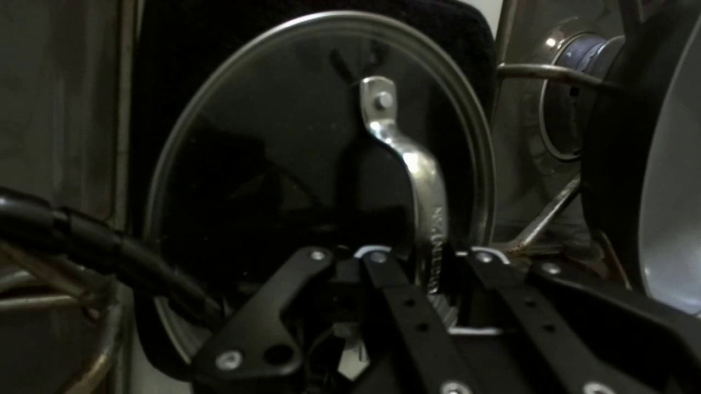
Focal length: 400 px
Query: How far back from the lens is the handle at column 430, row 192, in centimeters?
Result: Close to 14.6 centimeters.
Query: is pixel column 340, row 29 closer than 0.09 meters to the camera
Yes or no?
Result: No
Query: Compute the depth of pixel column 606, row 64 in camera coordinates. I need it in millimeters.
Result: 250 millimeters or so.
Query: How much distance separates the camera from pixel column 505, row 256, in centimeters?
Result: Somewhere near 13.4 centimeters.
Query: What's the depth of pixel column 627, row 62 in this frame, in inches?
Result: It's about 7.9 inches away.
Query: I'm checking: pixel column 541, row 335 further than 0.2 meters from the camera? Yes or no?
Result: No
